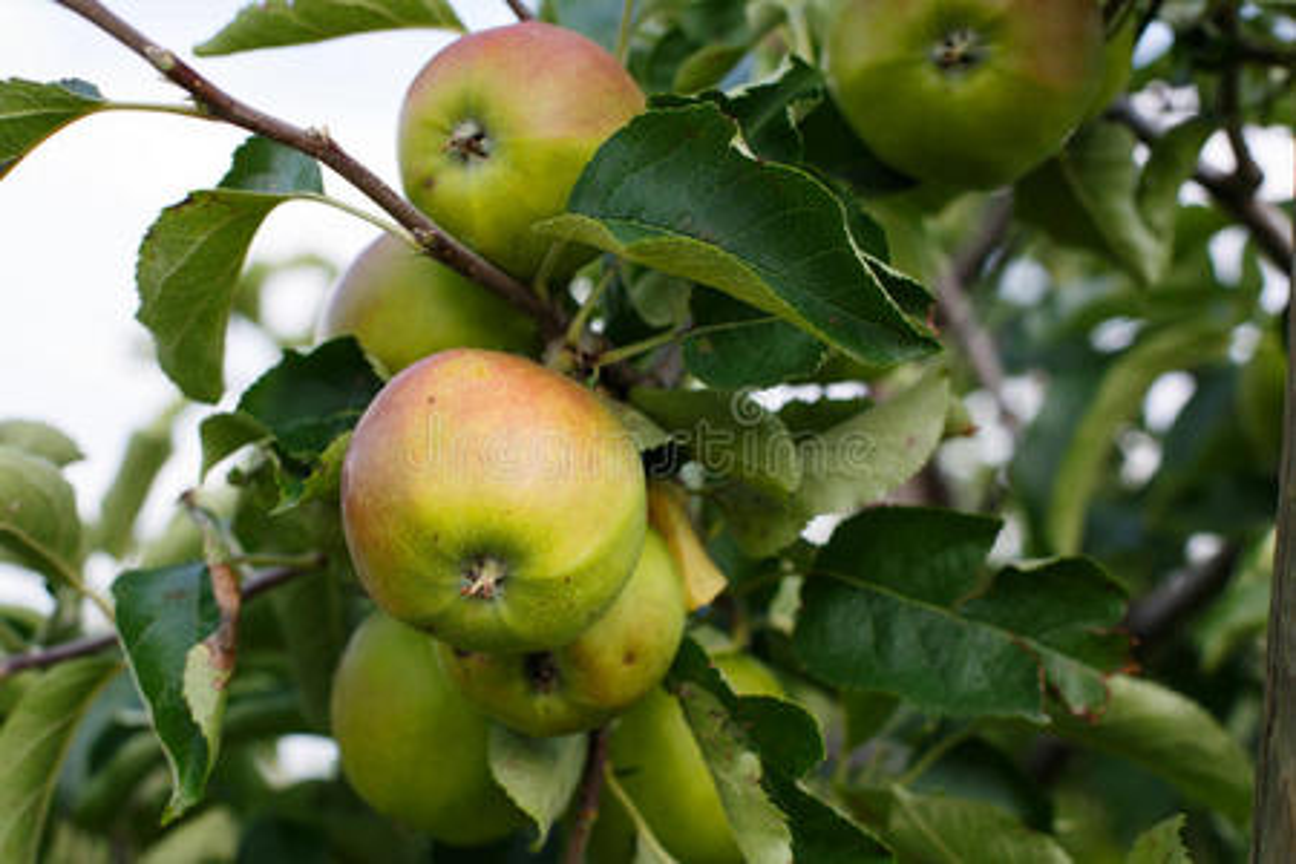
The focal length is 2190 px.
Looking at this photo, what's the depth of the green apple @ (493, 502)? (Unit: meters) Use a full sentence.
Measured from the camera, the green apple @ (493, 502) is 0.482 m away.
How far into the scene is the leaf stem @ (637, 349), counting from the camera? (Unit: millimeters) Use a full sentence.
The estimated depth of the leaf stem @ (637, 349) from the camera is 557 mm.
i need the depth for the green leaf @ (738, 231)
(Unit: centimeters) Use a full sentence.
Relative to the camera, the green leaf @ (738, 231) sits at a depth of 50.2 cm.
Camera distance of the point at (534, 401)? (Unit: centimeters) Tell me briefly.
The depth of the point at (534, 401) is 49.8 cm.
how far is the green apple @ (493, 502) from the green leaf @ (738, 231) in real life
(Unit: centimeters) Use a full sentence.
The segment joining the green leaf @ (738, 231) and the green apple @ (493, 502) has a length of 8.5 cm.
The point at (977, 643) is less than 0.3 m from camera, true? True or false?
False
